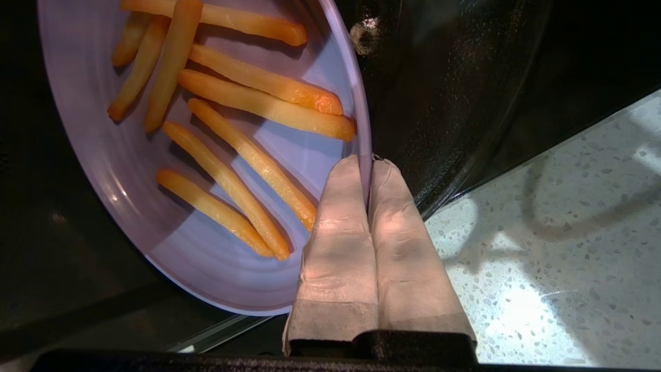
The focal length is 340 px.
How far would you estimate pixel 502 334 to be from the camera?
0.179m

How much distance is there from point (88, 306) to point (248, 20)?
19.6cm

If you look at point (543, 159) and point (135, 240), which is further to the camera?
point (135, 240)

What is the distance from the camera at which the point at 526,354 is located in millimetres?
172

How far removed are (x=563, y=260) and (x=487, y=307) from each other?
4.7 cm

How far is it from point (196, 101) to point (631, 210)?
20.2cm

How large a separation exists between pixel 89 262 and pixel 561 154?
10.61 inches

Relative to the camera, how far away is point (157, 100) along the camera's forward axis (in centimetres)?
18.0

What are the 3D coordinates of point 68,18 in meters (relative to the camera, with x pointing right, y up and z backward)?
(-0.139, 0.088, -0.177)

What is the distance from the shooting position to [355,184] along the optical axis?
11.2cm

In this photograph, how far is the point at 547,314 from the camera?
0.163 m

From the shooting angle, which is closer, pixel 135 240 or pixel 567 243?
pixel 567 243

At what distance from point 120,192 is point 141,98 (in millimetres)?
59

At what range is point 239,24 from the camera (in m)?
0.148

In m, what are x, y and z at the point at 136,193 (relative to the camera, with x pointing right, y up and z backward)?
(-0.119, -0.004, -0.206)

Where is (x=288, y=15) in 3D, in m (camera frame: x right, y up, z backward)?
(-0.017, 0.071, -0.140)

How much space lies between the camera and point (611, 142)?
0.450 ft

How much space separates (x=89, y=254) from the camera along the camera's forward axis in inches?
8.28

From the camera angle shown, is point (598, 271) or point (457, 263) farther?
point (457, 263)

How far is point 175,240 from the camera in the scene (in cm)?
20.2

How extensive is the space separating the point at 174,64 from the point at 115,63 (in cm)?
5.1
